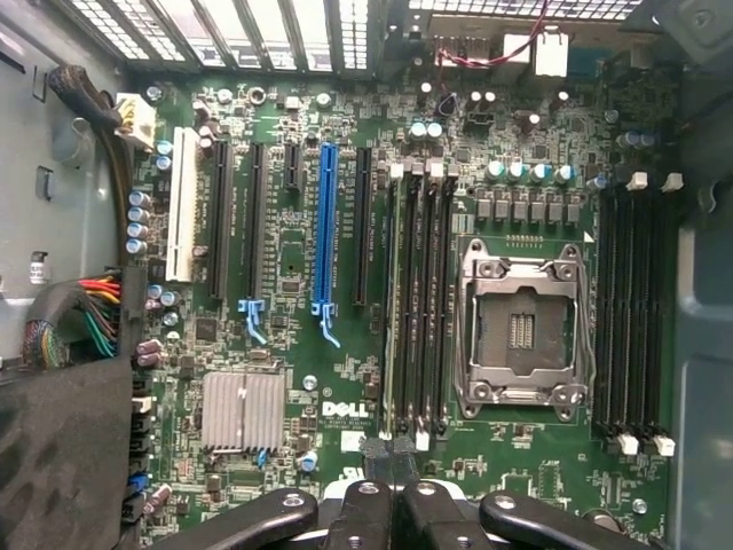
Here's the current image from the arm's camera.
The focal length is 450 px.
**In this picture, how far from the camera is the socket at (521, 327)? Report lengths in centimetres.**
26.3 centimetres

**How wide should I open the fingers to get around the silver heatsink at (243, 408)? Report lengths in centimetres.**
4.5 centimetres

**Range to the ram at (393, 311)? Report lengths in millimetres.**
258 millimetres

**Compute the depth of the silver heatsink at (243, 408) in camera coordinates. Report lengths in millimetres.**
256 millimetres

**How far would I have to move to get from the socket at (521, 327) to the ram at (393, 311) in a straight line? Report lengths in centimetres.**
7.6 centimetres

